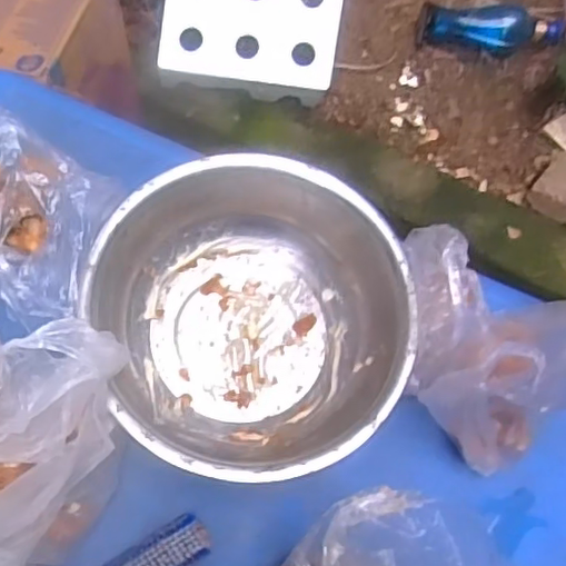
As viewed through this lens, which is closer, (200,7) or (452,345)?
(452,345)

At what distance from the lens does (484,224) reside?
47.73 inches

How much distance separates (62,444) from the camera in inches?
25.54

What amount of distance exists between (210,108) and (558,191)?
0.607 metres

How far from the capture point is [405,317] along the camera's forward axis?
2.546 ft

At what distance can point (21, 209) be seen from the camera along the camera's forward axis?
2.449 feet

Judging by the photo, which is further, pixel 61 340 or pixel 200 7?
pixel 200 7

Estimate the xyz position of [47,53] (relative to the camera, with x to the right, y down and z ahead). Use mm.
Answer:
(-330, -315, 951)

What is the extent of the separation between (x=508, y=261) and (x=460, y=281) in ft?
1.651

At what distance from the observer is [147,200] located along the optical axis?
0.767 m

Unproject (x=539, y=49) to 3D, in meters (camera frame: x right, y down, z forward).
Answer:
(0.446, -0.407, 1.392)

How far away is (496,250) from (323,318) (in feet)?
1.564

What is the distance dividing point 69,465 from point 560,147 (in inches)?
42.09

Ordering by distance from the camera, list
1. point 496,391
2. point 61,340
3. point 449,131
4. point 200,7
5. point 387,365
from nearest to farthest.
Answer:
point 61,340
point 496,391
point 387,365
point 200,7
point 449,131

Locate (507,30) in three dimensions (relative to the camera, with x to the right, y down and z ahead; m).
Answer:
(0.382, -0.434, 1.365)

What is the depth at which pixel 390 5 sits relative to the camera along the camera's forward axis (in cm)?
140.5

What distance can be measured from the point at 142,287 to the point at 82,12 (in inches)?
17.52

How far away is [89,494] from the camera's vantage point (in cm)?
69.2

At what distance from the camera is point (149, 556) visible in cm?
69.2

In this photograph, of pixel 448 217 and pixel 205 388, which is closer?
pixel 205 388

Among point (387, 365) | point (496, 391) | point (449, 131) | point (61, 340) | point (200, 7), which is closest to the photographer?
point (61, 340)

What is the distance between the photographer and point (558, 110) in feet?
4.414

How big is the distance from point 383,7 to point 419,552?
107.5 cm
